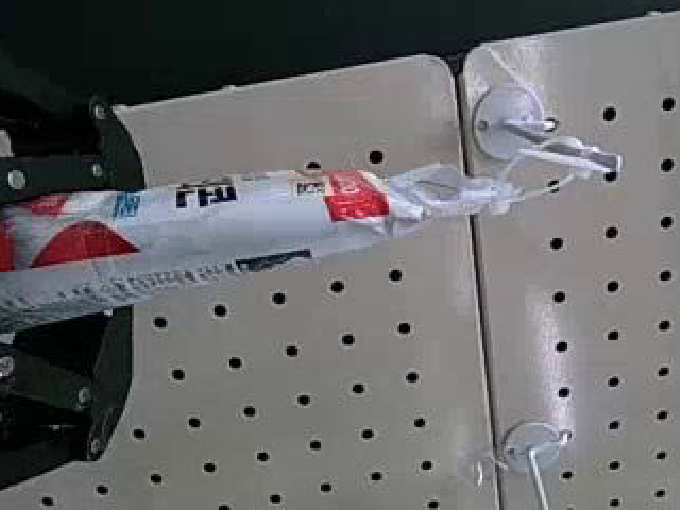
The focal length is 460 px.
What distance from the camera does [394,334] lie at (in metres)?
0.23

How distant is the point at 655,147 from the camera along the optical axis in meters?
0.21

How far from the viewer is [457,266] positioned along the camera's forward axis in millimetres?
226

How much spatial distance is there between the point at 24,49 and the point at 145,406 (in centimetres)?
17.8

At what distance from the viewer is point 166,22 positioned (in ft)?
0.69

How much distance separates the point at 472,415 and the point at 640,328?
0.10 meters

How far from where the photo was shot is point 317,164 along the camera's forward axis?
0.708 ft

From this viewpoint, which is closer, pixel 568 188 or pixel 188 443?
pixel 568 188

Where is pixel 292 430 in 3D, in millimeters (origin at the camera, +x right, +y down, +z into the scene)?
(-25, 94, 248)

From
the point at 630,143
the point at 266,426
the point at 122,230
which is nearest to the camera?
the point at 122,230

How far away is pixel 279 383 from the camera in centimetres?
24.0

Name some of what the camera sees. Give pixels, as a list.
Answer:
- red-and-white tube (222, 228)
- white hook (540, 132)

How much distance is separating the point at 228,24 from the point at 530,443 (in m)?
0.27

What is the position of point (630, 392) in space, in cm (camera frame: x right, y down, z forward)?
(16.4, 7.8, 25.1)

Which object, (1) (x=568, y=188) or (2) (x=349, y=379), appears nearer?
(1) (x=568, y=188)

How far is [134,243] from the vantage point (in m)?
0.10

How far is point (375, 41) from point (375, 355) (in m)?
0.15

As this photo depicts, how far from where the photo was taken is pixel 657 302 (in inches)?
9.28
